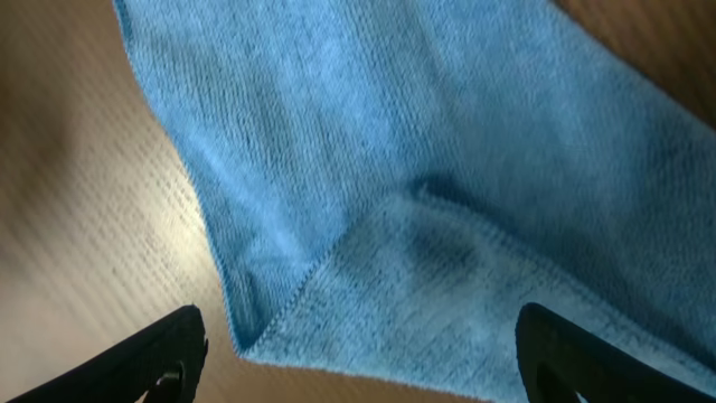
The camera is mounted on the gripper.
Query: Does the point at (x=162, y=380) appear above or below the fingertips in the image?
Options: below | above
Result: below
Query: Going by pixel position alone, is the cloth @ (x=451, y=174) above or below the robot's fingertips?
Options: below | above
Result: above
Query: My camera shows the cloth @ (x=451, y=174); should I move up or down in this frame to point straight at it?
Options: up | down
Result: up
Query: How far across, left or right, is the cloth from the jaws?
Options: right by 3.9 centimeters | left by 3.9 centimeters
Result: right by 3.9 centimeters
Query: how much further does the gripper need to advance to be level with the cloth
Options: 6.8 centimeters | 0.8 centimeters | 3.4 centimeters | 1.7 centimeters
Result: 6.8 centimeters
